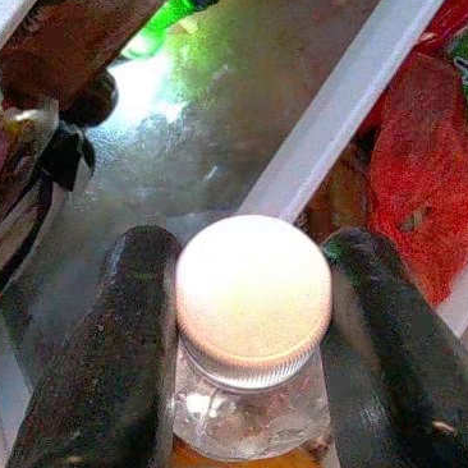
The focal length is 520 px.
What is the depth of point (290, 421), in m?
0.110
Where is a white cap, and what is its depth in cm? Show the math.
Pixel: (253, 280)
Endpoints: (253, 215), (253, 388)
Apparent size = 388 − 215 = 173 px
True size ≈ 2.9 cm
Distance from the camera = focal length × true size / apparent size = 520 × 2.9 / 173 = 8.7 cm
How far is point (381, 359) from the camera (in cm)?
6.6
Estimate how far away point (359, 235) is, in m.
0.095
